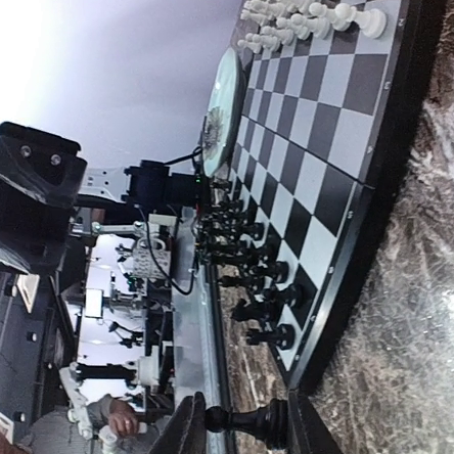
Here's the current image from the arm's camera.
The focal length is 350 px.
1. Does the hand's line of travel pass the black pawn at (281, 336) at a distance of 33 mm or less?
No
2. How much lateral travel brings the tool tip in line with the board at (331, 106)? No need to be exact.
50 mm to the right
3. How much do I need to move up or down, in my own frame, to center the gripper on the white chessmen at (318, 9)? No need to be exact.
132 mm up
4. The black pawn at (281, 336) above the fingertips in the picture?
Yes
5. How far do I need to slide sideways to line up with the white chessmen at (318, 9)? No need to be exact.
45 mm to the right
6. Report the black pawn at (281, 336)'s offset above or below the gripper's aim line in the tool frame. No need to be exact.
64 mm down
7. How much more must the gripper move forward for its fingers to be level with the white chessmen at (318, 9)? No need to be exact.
About 162 mm
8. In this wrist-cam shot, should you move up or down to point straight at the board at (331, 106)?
Up
